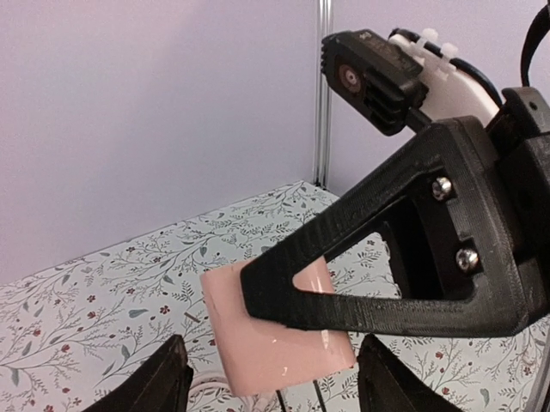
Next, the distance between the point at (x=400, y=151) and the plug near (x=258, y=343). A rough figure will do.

0.07 meters

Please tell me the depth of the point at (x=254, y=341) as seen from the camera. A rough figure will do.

0.08 meters

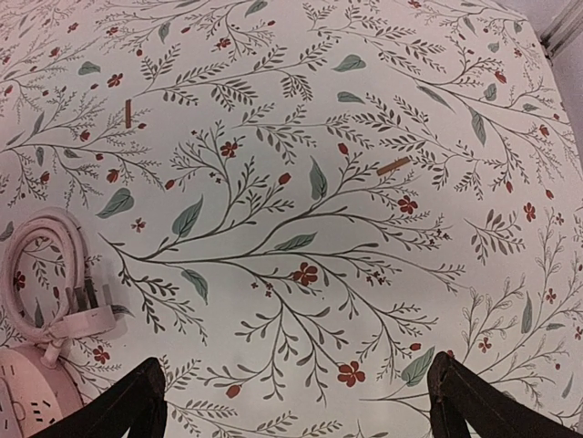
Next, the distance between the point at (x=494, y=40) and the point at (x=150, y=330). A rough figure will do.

0.45 meters

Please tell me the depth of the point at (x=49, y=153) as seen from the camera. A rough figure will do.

0.22 meters

